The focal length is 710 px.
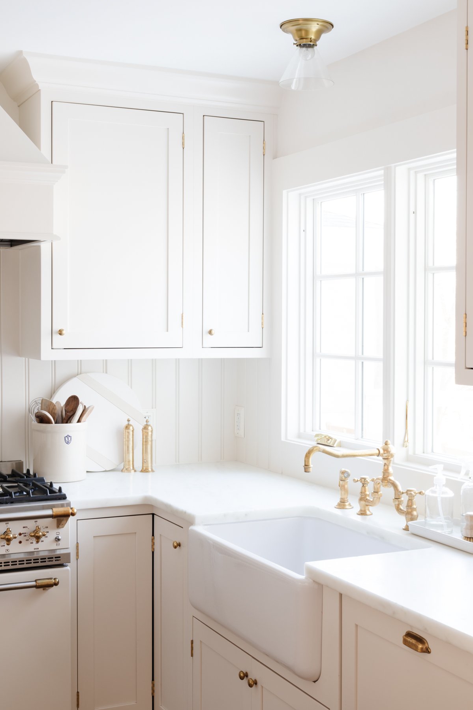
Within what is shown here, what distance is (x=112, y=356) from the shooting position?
109 inches

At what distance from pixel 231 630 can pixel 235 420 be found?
139cm

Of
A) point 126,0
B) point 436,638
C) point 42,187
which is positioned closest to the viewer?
point 436,638

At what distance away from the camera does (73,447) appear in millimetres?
2787

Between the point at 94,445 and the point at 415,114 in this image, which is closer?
the point at 415,114

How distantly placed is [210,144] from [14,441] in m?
1.45

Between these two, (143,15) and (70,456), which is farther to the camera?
(70,456)

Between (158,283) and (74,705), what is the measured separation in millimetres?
1573

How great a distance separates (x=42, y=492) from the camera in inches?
98.4

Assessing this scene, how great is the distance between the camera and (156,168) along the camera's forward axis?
280cm

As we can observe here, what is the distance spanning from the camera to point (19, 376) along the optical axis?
116 inches

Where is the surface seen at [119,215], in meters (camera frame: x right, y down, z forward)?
(-0.45, -0.54, 2.76)

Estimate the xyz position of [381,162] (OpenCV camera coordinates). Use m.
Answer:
(0.49, -0.65, 2.41)

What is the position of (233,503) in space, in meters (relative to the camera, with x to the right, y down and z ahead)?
(-0.01, 0.51, 2.46)

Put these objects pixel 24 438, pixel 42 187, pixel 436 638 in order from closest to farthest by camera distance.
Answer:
pixel 436 638 < pixel 42 187 < pixel 24 438

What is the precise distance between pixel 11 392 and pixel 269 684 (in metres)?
1.62

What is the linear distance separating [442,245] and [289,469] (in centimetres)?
114

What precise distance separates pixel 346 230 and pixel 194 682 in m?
1.72

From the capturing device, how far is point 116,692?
2.58 meters

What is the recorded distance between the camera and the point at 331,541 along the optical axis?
7.71ft

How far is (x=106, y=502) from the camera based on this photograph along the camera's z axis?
252 centimetres

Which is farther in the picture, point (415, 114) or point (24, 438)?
point (24, 438)

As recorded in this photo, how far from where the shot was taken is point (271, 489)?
2.70m
